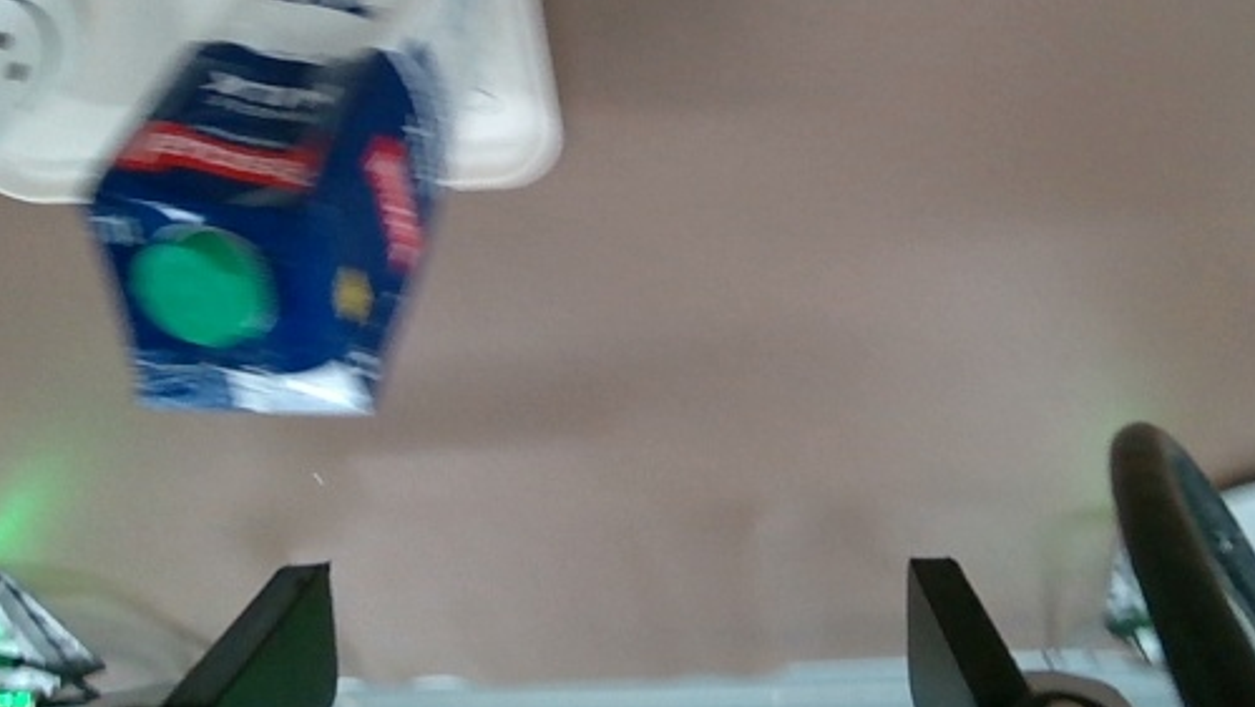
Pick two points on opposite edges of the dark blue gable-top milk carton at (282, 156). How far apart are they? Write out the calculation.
Actual size ~ 10.1 cm
Opposite edges: (136, 128), (437, 186)
Apparent size = sqrt((437 - 136)**2 + (186 - 128)**2) = 307 px
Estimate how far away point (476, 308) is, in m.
0.553
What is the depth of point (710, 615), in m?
0.764
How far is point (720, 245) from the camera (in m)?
0.515
